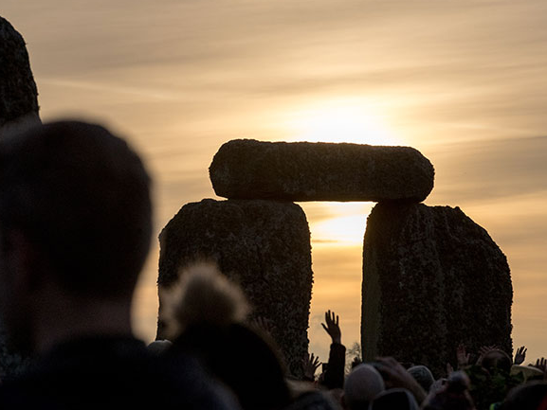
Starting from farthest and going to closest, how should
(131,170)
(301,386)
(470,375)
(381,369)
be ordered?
(470,375), (381,369), (301,386), (131,170)

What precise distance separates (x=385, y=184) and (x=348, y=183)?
551 millimetres

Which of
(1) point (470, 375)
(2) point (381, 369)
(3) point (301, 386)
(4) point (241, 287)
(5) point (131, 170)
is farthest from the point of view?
(4) point (241, 287)

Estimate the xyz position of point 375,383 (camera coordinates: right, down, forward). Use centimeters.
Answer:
(42, 73, 419)

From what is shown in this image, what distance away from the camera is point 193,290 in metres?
2.91

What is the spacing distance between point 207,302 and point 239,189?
1033 centimetres

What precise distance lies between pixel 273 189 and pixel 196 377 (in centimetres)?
1185

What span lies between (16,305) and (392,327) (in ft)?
41.5

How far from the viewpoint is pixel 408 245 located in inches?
550

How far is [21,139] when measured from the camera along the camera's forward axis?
1.45 m

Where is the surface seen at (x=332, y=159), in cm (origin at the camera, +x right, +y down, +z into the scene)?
(78, -60, 1361)

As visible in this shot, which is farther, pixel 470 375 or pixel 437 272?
pixel 437 272

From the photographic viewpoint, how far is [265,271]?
42.1ft

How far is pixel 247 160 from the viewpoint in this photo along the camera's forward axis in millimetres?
13201

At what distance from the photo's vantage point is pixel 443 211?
14.5m

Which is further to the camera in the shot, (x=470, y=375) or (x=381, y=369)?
(x=470, y=375)

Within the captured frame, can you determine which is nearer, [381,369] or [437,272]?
[381,369]

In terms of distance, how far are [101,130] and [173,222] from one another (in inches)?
458

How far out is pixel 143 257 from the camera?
1.45m

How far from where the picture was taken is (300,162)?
13.4 meters

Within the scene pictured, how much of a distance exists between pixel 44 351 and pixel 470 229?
13499 millimetres

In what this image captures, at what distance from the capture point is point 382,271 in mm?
13993

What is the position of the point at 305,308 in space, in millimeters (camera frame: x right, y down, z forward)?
(413, 1323, 13218)
